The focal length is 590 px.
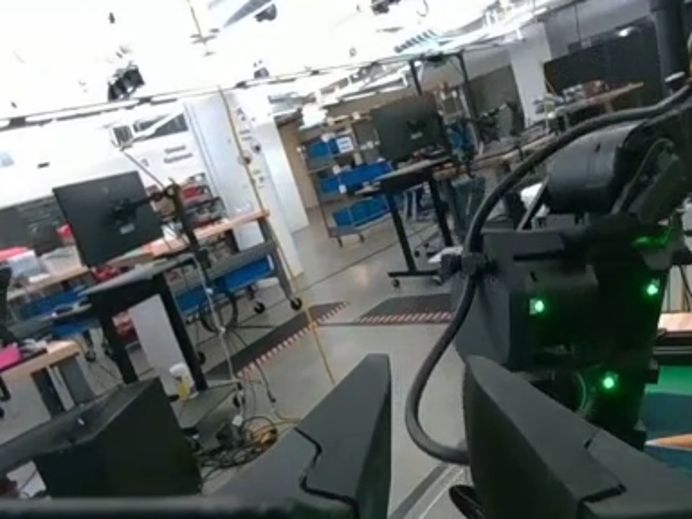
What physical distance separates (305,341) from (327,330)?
0.674 feet

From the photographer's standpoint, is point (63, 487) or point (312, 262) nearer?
point (63, 487)

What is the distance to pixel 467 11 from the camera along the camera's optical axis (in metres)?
5.532

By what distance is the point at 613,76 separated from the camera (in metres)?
5.467

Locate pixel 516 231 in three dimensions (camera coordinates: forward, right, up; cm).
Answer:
(30.8, 9.1, 1.5)

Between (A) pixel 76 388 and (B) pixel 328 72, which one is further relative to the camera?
(B) pixel 328 72

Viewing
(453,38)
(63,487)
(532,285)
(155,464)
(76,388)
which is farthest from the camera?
(453,38)

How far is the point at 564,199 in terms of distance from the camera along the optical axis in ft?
1.143

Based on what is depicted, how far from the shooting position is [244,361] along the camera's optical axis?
4.066 meters

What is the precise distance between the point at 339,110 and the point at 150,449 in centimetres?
429.2

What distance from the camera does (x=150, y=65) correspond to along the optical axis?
5.431 metres

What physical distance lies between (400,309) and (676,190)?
13.074ft

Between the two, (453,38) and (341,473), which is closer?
(341,473)

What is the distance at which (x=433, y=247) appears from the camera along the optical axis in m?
5.129

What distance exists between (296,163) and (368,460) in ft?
19.844

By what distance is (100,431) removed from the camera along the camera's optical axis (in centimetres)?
215.7

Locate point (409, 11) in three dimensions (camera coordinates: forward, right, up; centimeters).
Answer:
(555.0, 61.1, 234.2)

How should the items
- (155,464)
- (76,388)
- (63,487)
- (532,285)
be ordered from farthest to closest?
(76,388) > (155,464) > (63,487) > (532,285)

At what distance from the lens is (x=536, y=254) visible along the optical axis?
1.010ft

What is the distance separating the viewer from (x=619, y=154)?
319 mm

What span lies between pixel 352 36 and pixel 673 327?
5315mm

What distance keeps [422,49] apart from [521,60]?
38.60 inches

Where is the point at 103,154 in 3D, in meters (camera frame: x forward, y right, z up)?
(5.453, -2.206, 0.960)
